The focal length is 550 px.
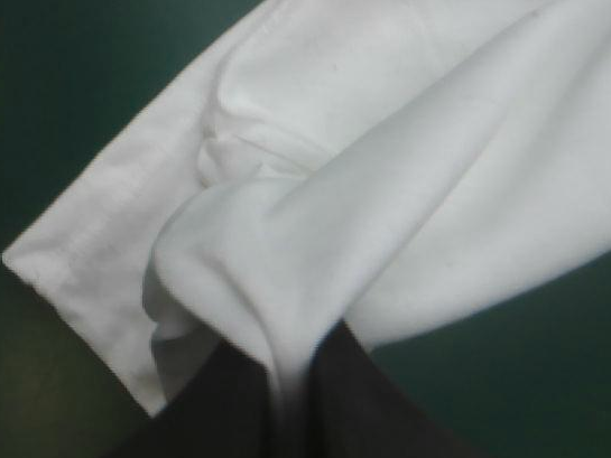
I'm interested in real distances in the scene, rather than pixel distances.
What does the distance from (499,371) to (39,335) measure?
0.188m

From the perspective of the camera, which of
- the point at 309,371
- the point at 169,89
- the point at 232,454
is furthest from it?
the point at 169,89

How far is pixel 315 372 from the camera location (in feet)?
0.289

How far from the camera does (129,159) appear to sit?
0.725 feet

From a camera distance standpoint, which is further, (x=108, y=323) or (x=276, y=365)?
(x=108, y=323)

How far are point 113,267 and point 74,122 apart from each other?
0.203ft

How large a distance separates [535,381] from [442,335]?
0.044m

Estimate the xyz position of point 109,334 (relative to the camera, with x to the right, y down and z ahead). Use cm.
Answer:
(-7.9, 4.2, 22.6)

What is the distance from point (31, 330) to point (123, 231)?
0.054 metres

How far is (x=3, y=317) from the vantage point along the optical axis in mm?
224

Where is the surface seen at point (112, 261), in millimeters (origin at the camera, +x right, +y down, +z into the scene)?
(-78, 13, 223)

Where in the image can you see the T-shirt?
(381, 169)

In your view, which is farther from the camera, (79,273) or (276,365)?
(79,273)

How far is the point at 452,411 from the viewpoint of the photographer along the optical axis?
238mm

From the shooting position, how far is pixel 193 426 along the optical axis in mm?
72

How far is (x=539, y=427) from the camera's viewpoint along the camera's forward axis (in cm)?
24.3

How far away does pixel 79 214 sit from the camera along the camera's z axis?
8.71 inches

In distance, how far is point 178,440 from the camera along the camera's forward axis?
6.8 cm
